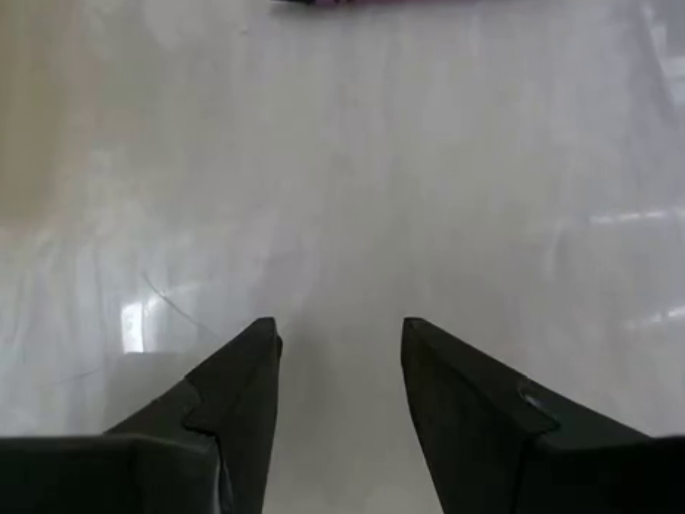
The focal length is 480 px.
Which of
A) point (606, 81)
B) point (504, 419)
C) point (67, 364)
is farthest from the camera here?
point (606, 81)

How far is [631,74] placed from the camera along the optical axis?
0.497ft

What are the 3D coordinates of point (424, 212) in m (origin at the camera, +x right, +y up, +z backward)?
(0.023, 0.013, -0.138)

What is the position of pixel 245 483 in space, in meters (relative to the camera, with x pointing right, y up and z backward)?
(-0.015, -0.035, -0.071)

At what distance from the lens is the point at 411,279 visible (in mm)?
135

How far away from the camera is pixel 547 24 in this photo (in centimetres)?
15.1

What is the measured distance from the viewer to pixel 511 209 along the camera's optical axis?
0.464 feet

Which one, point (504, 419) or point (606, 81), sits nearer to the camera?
point (504, 419)

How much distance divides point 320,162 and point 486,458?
0.301 feet

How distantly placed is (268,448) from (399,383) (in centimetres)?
5.0

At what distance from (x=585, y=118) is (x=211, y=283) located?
12.0cm

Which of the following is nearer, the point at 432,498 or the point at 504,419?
the point at 504,419

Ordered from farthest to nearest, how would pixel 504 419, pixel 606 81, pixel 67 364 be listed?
pixel 606 81, pixel 67 364, pixel 504 419

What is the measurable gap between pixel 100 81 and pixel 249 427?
114mm

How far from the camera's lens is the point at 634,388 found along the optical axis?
0.138m

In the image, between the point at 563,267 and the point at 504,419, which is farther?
the point at 563,267

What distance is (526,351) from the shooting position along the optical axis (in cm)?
13.6

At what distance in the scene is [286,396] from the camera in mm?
127

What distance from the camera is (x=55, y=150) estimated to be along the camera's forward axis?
12.9 cm

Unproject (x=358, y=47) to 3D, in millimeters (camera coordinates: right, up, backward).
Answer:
(4, 62, -143)

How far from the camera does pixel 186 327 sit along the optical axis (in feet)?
0.415

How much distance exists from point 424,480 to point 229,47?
134 mm

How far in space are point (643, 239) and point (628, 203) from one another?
0.011 m
